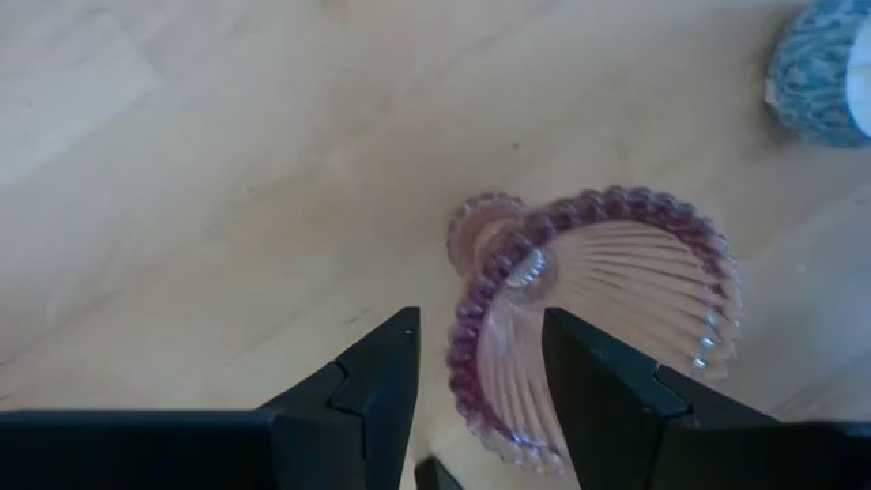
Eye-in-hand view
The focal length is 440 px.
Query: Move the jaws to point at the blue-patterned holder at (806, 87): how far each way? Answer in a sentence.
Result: Slide 12.4 centimeters right and 5.7 centimeters up.
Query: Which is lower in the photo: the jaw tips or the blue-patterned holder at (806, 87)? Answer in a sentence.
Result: The jaw tips are lower in the photo.
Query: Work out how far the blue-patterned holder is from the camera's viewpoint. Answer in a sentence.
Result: It's 16.0 centimeters away.
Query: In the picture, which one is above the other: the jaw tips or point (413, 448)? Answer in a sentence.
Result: The jaw tips appear above point (413, 448) in the picture.
